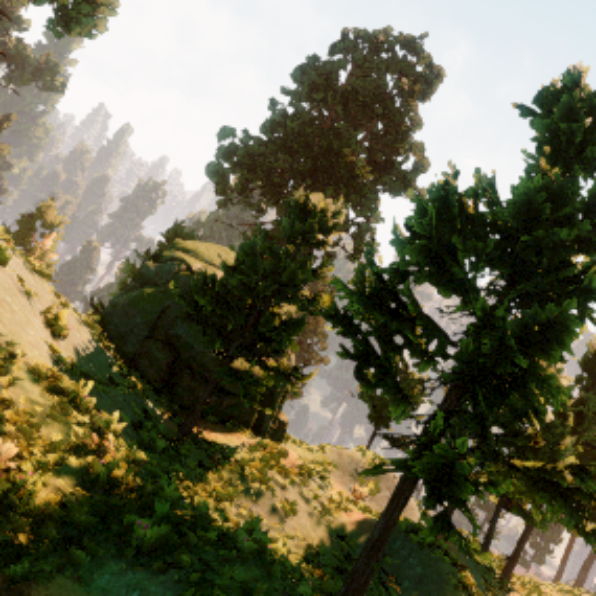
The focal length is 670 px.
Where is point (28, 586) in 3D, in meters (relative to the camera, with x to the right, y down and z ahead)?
(-2.72, 3.00, 8.04)

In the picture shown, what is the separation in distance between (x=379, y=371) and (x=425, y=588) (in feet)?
18.9

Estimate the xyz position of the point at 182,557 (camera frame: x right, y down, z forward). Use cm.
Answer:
(-126, 307, 874)

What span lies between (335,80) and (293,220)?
24296 mm

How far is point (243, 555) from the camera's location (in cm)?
922

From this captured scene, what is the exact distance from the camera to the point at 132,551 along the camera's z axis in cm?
881

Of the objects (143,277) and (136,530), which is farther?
(143,277)

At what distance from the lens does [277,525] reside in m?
14.7

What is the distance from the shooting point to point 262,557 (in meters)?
9.36

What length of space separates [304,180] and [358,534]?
71.4 feet

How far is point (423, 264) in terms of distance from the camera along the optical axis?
1180cm

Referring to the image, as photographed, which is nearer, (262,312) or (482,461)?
(482,461)

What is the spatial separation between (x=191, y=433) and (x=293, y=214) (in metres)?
5.40

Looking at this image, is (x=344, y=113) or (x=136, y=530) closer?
(x=136, y=530)

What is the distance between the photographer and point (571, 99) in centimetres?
1089

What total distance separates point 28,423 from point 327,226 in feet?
24.8

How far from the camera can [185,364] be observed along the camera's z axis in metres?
17.5

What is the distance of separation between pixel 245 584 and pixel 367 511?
1343 cm

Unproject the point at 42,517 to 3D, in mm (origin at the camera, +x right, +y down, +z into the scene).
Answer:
(-2860, 2528, 8838)

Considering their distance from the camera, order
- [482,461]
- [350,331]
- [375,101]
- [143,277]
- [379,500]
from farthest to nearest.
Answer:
[375,101] → [379,500] → [143,277] → [350,331] → [482,461]

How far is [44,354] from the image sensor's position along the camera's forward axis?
1218 centimetres

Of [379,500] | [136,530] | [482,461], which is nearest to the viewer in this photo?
[136,530]

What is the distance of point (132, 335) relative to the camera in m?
17.7
